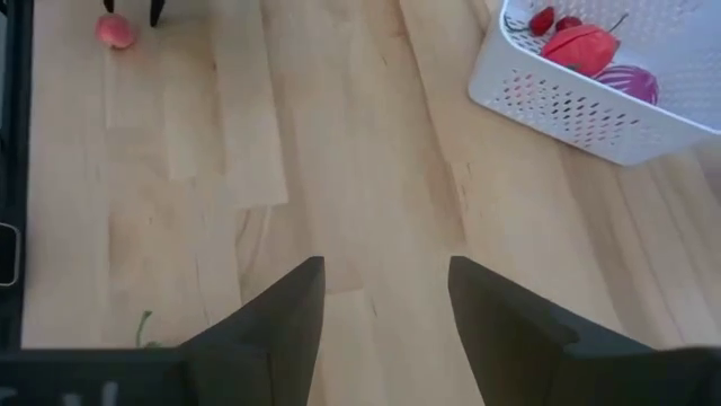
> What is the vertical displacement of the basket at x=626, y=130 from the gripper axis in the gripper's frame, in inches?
up: 0.4 inches
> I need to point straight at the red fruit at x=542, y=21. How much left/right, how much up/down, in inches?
right: 6.8 inches / up: 3.9 inches
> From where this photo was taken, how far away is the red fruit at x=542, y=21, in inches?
~14.2 inches
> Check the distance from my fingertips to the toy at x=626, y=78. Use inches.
~12.9 inches
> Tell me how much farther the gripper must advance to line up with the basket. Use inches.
~7.7 inches
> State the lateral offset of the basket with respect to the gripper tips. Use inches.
right: 8.0 inches
